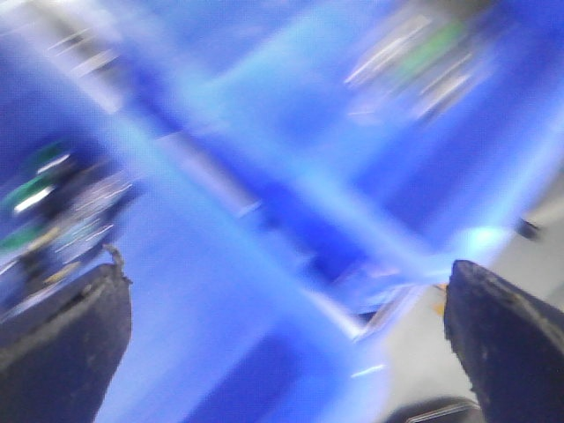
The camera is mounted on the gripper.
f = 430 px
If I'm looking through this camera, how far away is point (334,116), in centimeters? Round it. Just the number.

45

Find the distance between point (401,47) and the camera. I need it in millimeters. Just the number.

498

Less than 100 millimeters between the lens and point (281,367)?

nope

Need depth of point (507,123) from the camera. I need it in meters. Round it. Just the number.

0.47

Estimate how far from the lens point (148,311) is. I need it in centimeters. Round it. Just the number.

36

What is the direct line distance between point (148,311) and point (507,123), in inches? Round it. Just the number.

16

